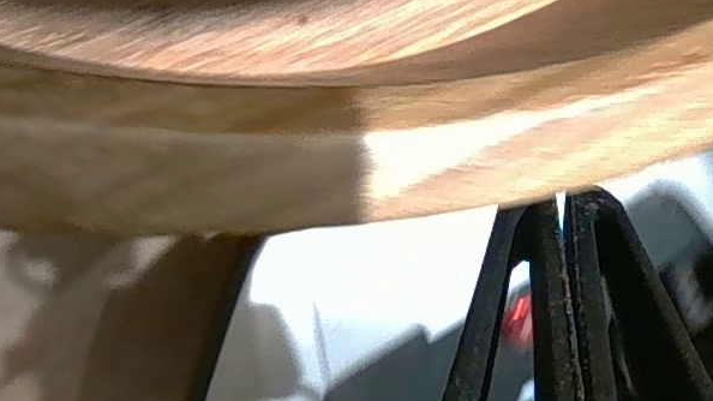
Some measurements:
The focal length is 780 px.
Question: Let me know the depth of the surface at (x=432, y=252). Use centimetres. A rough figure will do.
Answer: about 47 cm

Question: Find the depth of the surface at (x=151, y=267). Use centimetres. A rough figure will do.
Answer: about 73 cm

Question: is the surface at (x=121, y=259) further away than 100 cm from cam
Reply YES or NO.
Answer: NO

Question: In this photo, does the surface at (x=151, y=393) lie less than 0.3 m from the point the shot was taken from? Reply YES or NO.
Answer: NO

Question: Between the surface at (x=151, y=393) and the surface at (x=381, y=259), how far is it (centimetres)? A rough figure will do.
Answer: about 37 cm

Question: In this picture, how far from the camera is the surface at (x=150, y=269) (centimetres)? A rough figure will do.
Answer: about 74 cm

